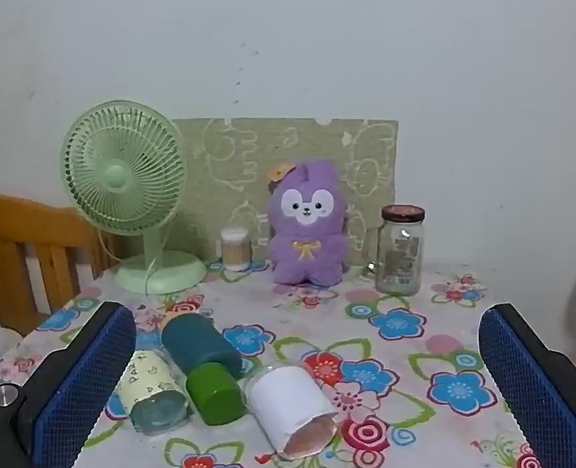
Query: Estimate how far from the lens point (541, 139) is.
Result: 700 mm
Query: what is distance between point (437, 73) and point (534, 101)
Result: 212 mm
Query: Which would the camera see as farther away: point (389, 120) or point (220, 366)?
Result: point (389, 120)
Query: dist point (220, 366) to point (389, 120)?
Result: 537 mm
